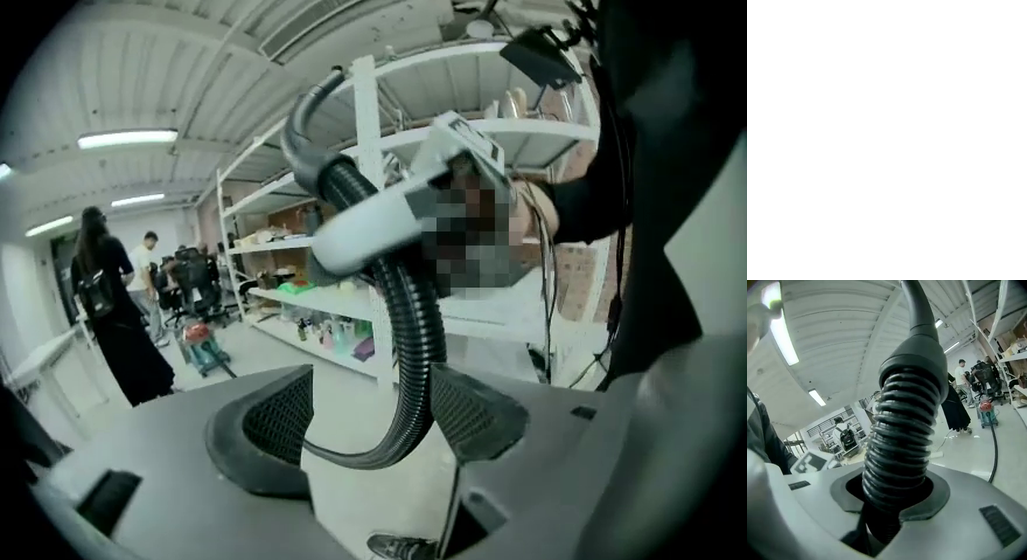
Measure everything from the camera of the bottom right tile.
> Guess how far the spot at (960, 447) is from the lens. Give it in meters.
Around 1.123 meters.
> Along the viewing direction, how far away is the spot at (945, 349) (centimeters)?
Looks like 299.1 centimeters.
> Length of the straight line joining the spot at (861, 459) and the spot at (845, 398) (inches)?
My estimate is 146.7 inches.
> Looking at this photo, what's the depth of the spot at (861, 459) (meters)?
It's roughly 0.969 meters from the lens.
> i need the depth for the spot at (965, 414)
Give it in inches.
About 48.0 inches from the camera.
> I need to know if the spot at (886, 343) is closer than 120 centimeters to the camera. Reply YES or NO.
NO
